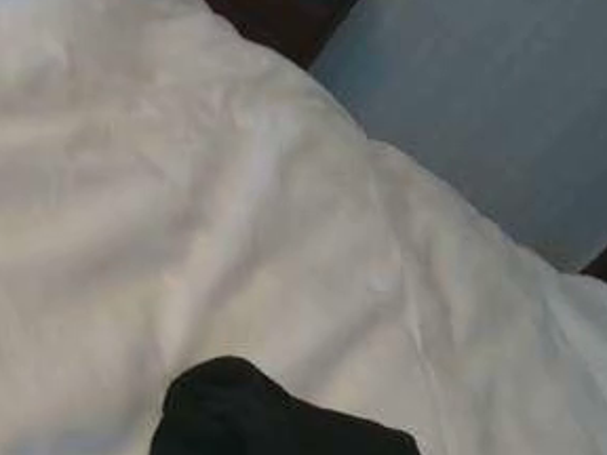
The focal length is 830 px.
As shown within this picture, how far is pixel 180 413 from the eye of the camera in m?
0.406

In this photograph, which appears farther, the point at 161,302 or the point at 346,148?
the point at 346,148

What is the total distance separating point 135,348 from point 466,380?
0.386 m

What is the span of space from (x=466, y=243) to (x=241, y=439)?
845 mm

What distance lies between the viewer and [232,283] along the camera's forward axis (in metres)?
0.576

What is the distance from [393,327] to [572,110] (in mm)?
3112

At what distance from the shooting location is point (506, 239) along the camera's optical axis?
1535 mm

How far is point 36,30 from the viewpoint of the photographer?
2.238 ft

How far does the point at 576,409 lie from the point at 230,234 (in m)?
0.449

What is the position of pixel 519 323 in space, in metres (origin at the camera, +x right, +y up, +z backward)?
(0.257, -0.119, -1.049)

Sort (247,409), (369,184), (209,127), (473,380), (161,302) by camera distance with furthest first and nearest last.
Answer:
(369,184) → (209,127) → (473,380) → (161,302) → (247,409)

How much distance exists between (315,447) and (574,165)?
3.435m

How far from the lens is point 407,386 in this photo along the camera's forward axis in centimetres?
62.5

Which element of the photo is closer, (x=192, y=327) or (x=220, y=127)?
(x=192, y=327)

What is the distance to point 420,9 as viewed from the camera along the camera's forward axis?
3.438 metres

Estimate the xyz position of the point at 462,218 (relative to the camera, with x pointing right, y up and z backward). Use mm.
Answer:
(243, 11, -1370)

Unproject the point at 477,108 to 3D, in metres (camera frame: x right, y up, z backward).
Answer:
(0.682, 0.466, -3.587)

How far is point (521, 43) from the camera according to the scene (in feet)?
11.500

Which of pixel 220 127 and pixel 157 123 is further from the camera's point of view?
pixel 220 127

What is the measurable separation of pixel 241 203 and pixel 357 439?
0.928 ft

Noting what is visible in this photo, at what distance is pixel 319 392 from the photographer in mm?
529

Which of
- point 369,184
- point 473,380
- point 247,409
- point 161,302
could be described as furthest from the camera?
point 369,184

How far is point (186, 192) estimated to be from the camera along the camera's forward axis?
0.648 meters
